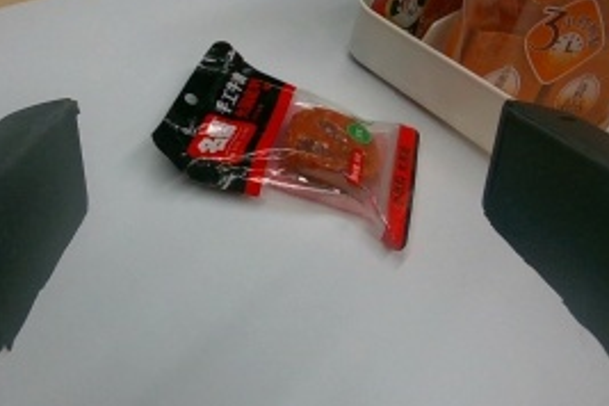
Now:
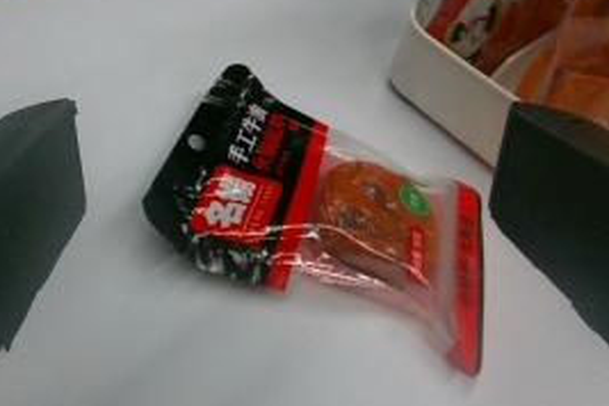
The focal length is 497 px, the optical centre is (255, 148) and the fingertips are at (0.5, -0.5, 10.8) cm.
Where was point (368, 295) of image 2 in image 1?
[323, 201]
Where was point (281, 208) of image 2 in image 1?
[255, 141]
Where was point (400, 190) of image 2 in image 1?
[348, 126]
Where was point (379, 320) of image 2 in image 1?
[332, 219]
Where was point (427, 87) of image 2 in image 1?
[377, 54]
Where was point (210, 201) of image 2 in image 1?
[202, 138]
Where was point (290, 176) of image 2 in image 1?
[263, 120]
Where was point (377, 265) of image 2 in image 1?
[326, 175]
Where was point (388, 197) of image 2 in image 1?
[338, 131]
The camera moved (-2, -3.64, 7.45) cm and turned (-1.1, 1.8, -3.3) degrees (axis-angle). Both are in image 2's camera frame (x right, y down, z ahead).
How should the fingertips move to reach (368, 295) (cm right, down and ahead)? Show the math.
In image 1: (323, 201)
Lens distortion: small
With the camera's turn undone = (323, 201) rotated by (1.1, -1.8, 3.3) degrees = (304, 195)
Parallax in y = 195 − 295 = -100 px
Pixels from centre = 195 − 148 = 47 px
Depth = (focal length × move down − pixels from centre × move ahead) ÷ parallax = (497 × (-3.64) − 47 × 7.45) ÷ (-100) = (-1809.08 − 350.15) ÷ (-100) = -2159.23 ÷ (-100) = 21.6 cm
Right of the camera = (x − centre x) × depth ÷ focal length = (368 − 255) × 21.6 ÷ 497 = 4.9 cm
Down from the camera = (y − centre y) × depth ÷ focal length = (295 − 148) × 21.6 ÷ 497 = 6.4 cm
Offset = (right, down, depth) − fingertips = (4.9, 6.4, 21.6) − (0.5, -0.5, 10.8) = (4.4, 6.9, 10.8) cm
Between the fingers? no
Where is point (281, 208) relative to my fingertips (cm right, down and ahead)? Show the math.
In image 1: (255, 141)
Lens distortion: small
With the camera's turn undone = (255, 141) rotated by (1.1, -1.8, 3.3) degrees = (240, 131)
Parallax in y = 131 − 208 = -77 px
Pixels from centre = 131 − 148 = -17 px
Depth = (focal length × move down − pixels from centre × move ahead) ÷ parallax = (497 × (-3.64) − (-17) × 7.45) ÷ (-77) = (-1809.08 − (-126.65)) ÷ (-77) = -1682.43 ÷ (-77) = 21.8 cm
Right of the camera = (x − centre x) × depth ÷ focal length = (281 − 255) × 21.8 ÷ 497 = 1.1 cm
Down from the camera = (y − centre y) × depth ÷ focal length = (208 − 148) × 21.8 ÷ 497 = 2.6 cm
Offset = (right, down, depth) − fingertips = (1.1, 2.6, 21.8) − (0.5, -0.5, 10.8) = (0.6, 3.1, 11.0) cm
Between the fingers? no
